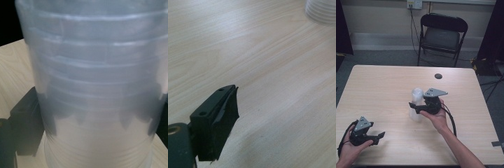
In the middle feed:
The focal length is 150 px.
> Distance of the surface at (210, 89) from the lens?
approximately 162 mm
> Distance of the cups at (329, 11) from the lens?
approximately 193 mm
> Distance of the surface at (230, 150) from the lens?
approximately 128 mm
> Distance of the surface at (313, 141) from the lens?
approximately 124 mm
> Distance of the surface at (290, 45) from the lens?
approximately 190 mm
